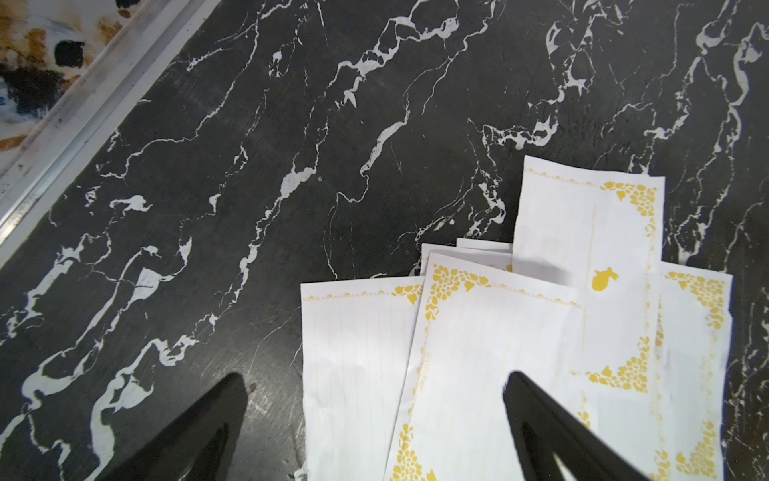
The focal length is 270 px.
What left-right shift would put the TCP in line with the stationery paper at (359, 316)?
left 1.1 cm
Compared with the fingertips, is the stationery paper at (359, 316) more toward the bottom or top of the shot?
top
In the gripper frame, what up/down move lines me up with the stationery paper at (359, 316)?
down 3.8 cm
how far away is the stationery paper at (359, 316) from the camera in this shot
about 17.9 cm
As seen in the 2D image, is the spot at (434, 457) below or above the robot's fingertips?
below
